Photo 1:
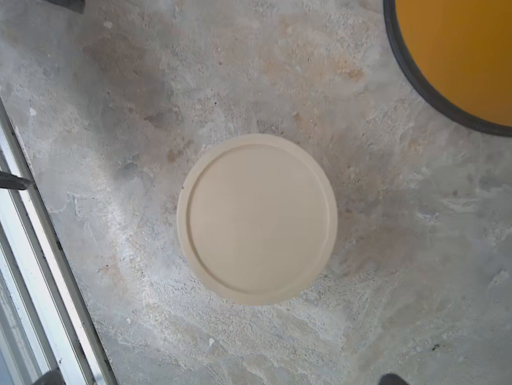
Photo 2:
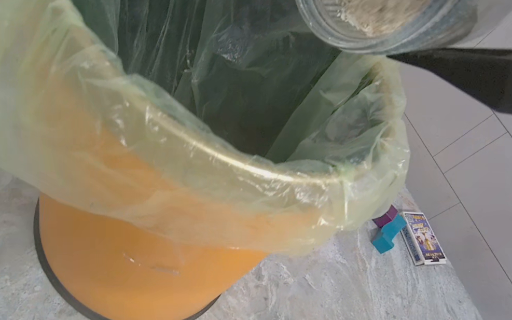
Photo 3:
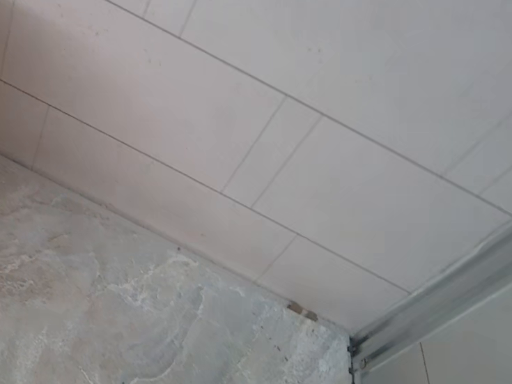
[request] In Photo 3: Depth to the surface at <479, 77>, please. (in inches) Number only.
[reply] 19.2
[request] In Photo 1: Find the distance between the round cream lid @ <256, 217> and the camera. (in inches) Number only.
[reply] 6.4
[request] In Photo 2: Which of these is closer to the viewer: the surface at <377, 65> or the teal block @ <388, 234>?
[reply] surface at <377, 65>
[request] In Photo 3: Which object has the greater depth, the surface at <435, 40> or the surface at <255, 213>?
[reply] surface at <255, 213>
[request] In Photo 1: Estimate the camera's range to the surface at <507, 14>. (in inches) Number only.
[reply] 8.6
